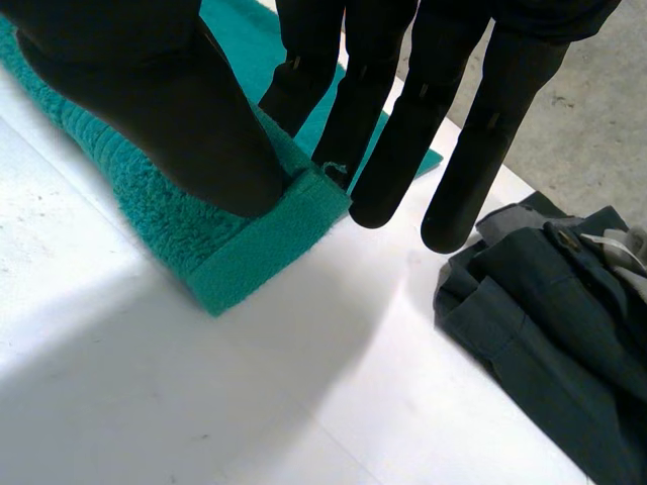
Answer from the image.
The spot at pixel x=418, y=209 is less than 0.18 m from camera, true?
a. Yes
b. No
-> b
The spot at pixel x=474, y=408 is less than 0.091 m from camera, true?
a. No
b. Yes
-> a
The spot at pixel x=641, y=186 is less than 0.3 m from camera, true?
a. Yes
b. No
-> b
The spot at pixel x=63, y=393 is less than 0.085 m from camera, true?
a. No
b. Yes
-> a
